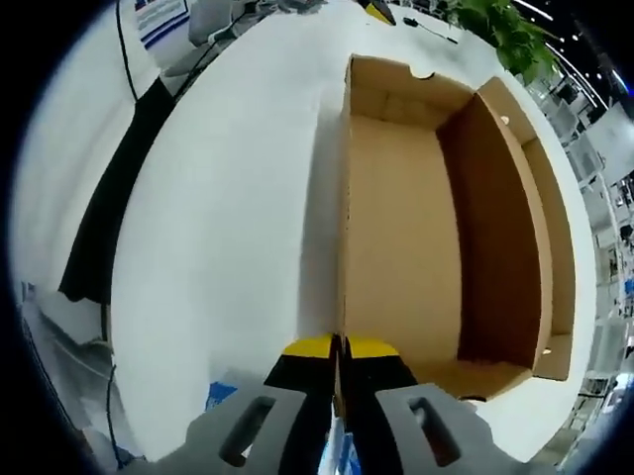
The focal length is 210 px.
<question>How much deeper does the shoe box at (436,228) sit in the image than the spot at pixel (205,320) in mm? Tell me briefly.</question>
<answer>Close to 41 mm.</answer>
<question>What distance separates the spot at pixel (182,140) from the camera in mm? Tell me briefly.</question>
<answer>Looks like 201 mm.</answer>
<question>In this image, which is closer: the spot at pixel (381,201) or the spot at pixel (362,341)? Answer in a sentence.</question>
<answer>It's the spot at pixel (362,341).</answer>
<question>Can you tell how far the spot at pixel (413,219) is from the camera in mm? Tell me briefly.</question>
<answer>197 mm, roughly.</answer>
<question>I'd like the distance from the camera to the spot at pixel (285,250). In mm, please. Answer in a sentence.</question>
<answer>The spot at pixel (285,250) sits about 180 mm away.</answer>
<question>what's the real distance the shoe box at (436,228) to the spot at pixel (182,140)
In mm, please. Tell me briefly.</question>
<answer>330 mm</answer>
<question>If you measured straight from the spot at pixel (183,270) to the spot at pixel (381,201) with a ruler, what would you get in mm? Tell me briefly.</question>
<answer>Looks like 207 mm.</answer>
